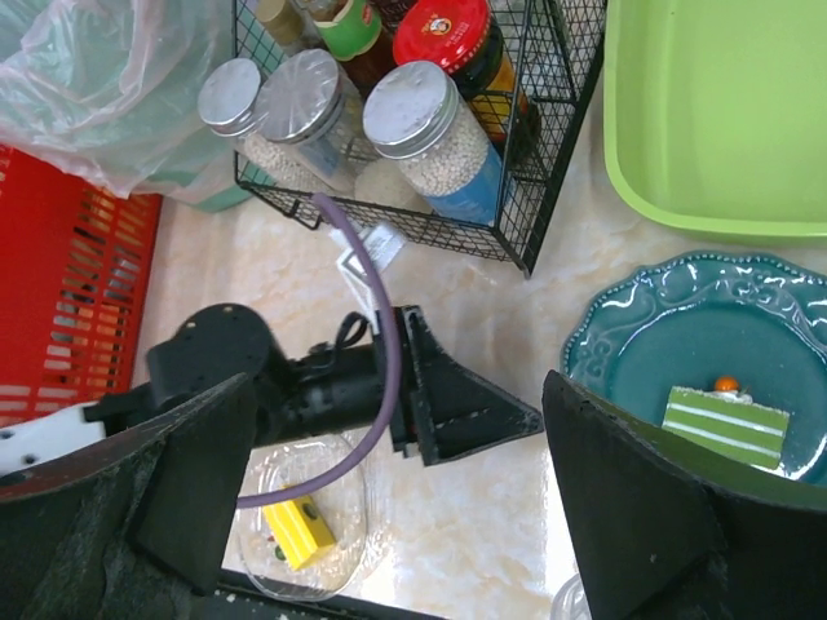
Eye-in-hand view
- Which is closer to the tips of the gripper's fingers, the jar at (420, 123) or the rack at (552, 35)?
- the jar
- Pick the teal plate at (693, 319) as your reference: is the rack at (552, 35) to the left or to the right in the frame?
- left
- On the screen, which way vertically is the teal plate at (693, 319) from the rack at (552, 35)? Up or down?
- down
